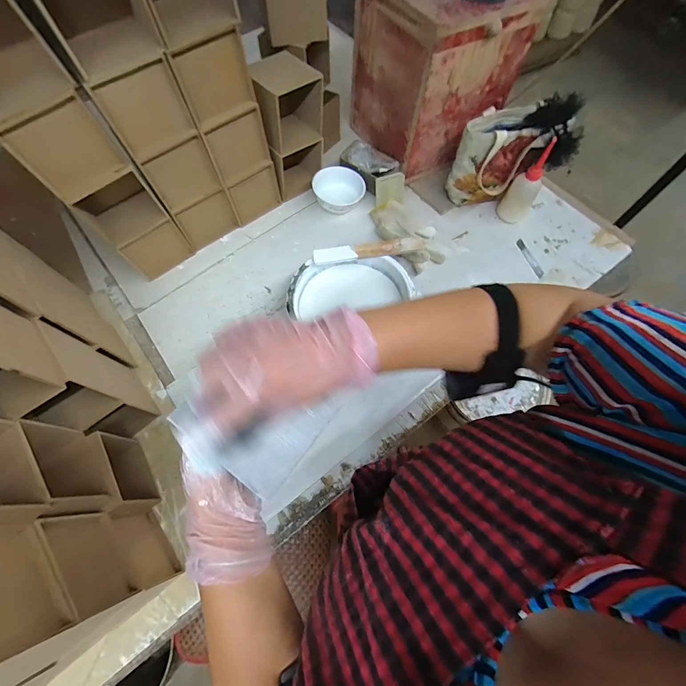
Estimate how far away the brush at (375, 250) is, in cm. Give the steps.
Edge pixels: (312, 258), (425, 243)
True size across the view ≈ 20.8 cm
Apparent size = √((425 - 312)² + (258 - 243)²) = 114 px
Focal length ≈ 350 px
Distance from the camera = focal length · true size / apparent size = 350 · 20.8 / 114 = 63.9 cm
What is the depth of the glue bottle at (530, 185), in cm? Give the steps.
Edge pixels: (556, 138), (503, 221)
True size across the view ≈ 20.5 cm
Apparent size = √((556 - 503)² + (221 - 138)²) = 98 px
Distance from the camera = focal length · true size / apparent size = 350 · 20.5 / 98 = 73.2 cm
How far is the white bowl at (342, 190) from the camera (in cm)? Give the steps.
Edge pixels: (312, 188), (366, 188)
True size across the view ≈ 12.1 cm
Apparent size = 366 - 312 = 54 px
Distance from the camera = focal length · true size / apparent size = 350 · 12.1 / 54 = 78.4 cm
